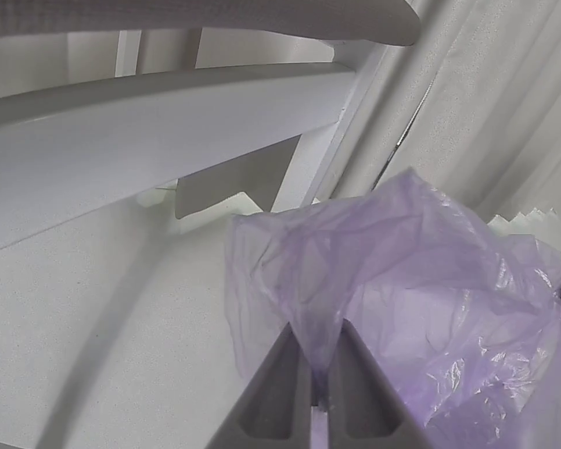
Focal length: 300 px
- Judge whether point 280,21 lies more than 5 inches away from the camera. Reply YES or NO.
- NO
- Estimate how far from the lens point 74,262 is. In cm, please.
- Roughly 43.0 centimeters from the viewpoint.
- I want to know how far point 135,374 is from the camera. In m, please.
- Somewhere near 0.366 meters.
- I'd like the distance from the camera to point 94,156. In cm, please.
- It's 8.1 centimeters away.
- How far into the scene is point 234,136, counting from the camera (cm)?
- About 13.0 centimeters from the camera.
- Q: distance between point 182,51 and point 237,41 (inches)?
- It comes to 4.2 inches.
